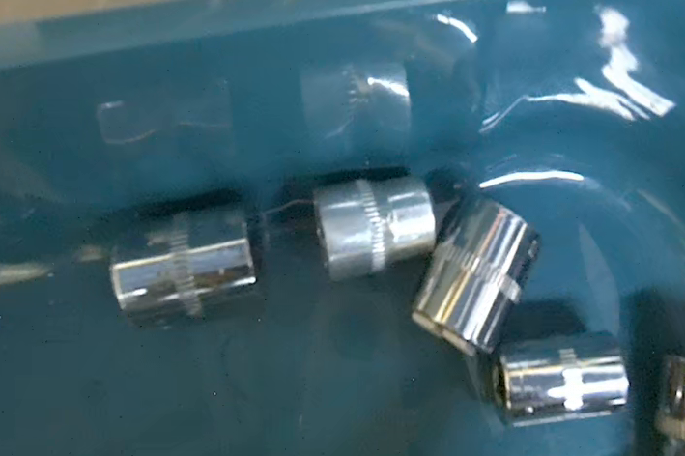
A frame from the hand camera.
How far should the jaws open to grab the short socket seen at column 376, row 224? I need it in cm. About 2cm.
Find the depth of the short socket seen at column 376, row 224. I need it in cm. About 13cm.
Does the shiny socket seen at column 183, row 265 fit in 5cm of space side to side? Reply YES or NO. YES.
Say the depth of the shiny socket seen at column 183, row 265. I need it in cm. About 12cm.
What's the length of the vector from the short socket seen at column 376, row 224 to the shiny socket seen at column 183, row 265? I need it in cm. About 4cm.
